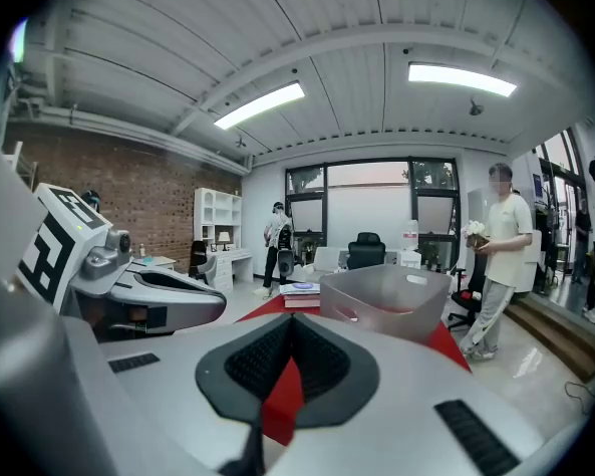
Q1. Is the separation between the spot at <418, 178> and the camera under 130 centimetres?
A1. No.

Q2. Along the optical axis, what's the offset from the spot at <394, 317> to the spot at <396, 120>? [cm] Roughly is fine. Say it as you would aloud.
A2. One hundred fifty-five centimetres.

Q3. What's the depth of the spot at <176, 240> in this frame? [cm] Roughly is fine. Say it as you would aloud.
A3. Two hundred twenty-one centimetres.

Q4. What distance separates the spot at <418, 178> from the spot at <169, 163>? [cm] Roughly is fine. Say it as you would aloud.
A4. Four hundred forty-five centimetres.

